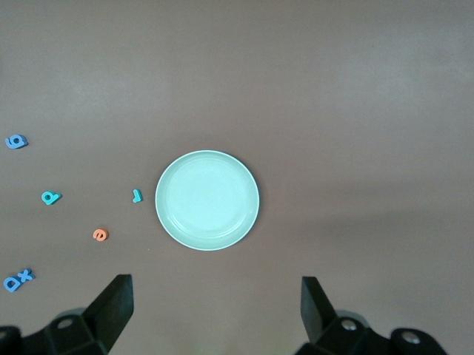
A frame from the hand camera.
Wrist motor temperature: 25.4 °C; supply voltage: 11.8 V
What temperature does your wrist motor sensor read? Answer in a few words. 25.4 °C
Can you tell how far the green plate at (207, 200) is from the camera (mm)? Roughly 570 millimeters from the viewpoint.
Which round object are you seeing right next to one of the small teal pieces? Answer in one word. Plate
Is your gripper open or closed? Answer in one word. Open
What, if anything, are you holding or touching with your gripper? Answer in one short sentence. I am not holding or touching anything.
